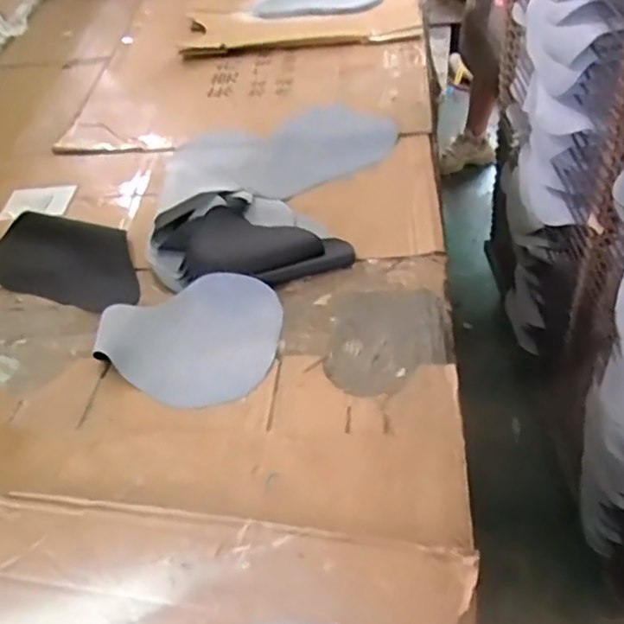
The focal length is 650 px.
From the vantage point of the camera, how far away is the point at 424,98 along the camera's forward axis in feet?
4.730

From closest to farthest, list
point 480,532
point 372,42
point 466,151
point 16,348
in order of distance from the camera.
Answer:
point 16,348 < point 480,532 < point 372,42 < point 466,151

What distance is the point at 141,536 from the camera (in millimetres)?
727

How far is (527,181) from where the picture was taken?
1.401 meters

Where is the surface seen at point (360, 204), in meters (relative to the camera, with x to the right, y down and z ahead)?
(0.090, -0.198, 1.202)

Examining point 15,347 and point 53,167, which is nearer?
point 15,347

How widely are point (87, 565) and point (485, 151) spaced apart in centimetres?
212.2

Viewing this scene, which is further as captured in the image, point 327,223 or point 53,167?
point 53,167

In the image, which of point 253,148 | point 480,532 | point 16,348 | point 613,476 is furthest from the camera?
point 480,532

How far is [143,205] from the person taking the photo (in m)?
1.245

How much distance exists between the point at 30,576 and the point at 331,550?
12.83 inches

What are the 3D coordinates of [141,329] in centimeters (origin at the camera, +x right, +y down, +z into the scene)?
(-24.9, 2.6, 95.6)

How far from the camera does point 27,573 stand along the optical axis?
0.709 meters

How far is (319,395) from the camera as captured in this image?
0.844 meters

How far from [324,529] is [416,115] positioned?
1.006 metres

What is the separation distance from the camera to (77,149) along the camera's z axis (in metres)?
1.446

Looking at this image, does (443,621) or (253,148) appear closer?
(443,621)

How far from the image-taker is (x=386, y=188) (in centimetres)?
118.9

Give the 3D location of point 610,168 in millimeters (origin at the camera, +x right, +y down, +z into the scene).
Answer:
(466, -224, 1021)

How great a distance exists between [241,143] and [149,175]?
200mm

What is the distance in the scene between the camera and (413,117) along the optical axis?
144.0 cm

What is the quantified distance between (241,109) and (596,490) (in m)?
1.082

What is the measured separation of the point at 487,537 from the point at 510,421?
0.377 metres
